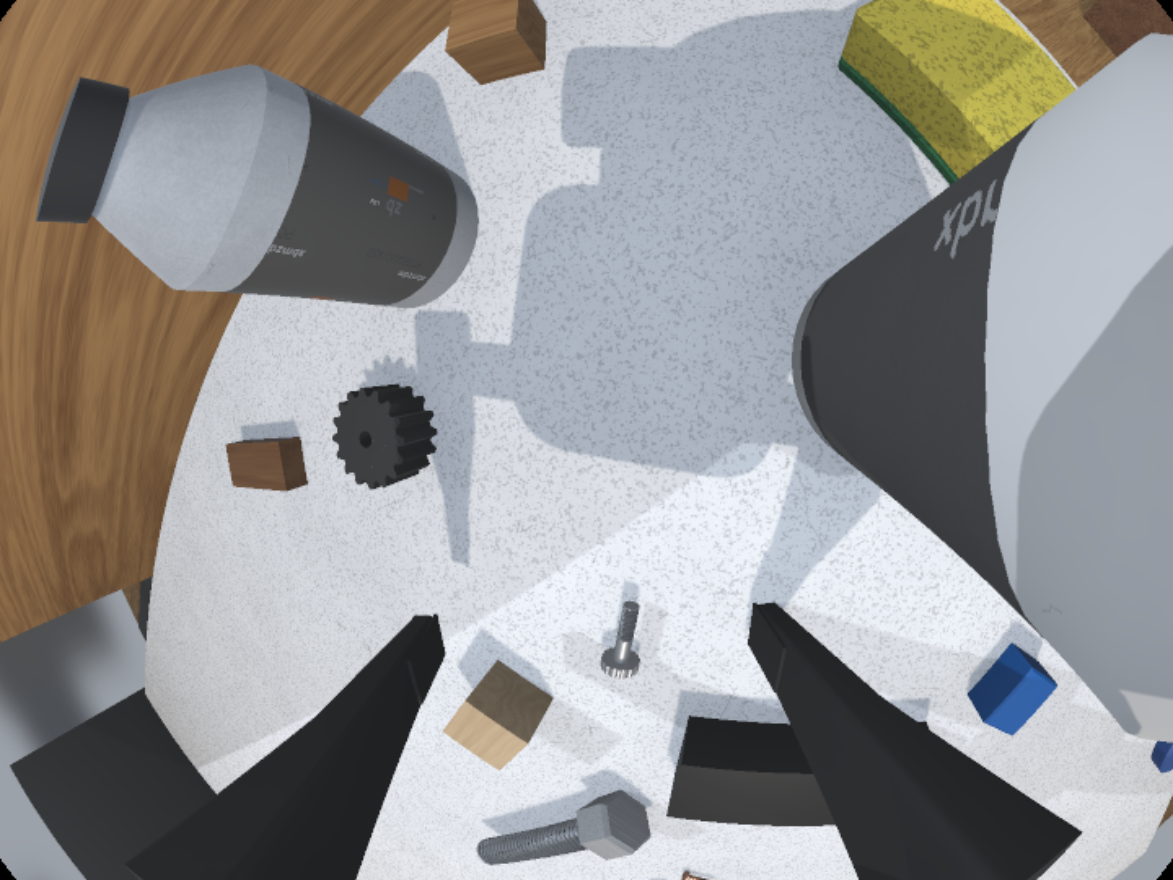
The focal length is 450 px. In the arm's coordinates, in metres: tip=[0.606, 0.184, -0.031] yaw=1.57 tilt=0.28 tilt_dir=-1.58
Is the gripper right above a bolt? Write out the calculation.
Bolt: pixel (621, 655)
Spot straight below the gripper: (609, 607)
Gap right in the picture: about 0.007 m
Gap up in the picture: about -0.014 m
Picture right, in the arm's axes = (cos(yaw), sin(yaw)) = (cos(1.57), sin(1.57)) = (0.001, 1.000)
Picture up, in the arm's axes = (-sin(yaw), cos(yaw)) = (-1.000, 0.001)
Move = gap right * picture right + gap up * picture up = 0.007 * (0.001, 1.000) + (-0.014) * (-1.000, 0.001) = (0.014, 0.007) m
Goal = tip + move = (0.606, 0.184) + (0.014, 0.007) = (0.620, 0.191) m
Distance to move = sqrt(0.014^2 + 0.007^2) = 0.016 m
Lined up (within 0.02 m)? 0.016 < 0.02, so yes
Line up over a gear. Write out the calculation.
Gear: pixel (390, 434)
Spot straight below the gripper: (609, 607)
Gap right in the picture: about -0.070 m
Gap up in the picture: about 0.067 m
Picture right, in the arm's axes = (cos(yaw), sin(yaw)) = (cos(1.57), sin(1.57)) = (0.001, 1.000)
Picture up, in the arm's axes = (-sin(yaw), cos(yaw)) = (-1.000, 0.001)
Move = gap right * picture right + gap up * picture up = -0.070 * (0.001, 1.000) + 0.067 * (-1.000, 0.001) = (-0.067, -0.070) m
Goal = tip + move = (0.606, 0.184) + (-0.067, -0.070) = (0.539, 0.114) m
Distance to move = sqrt((-0.067)^2 + (-0.070)^2) = 0.097 m
Lined up to begin with (within 0.02 m)? 0.097 >= 0.02, so no
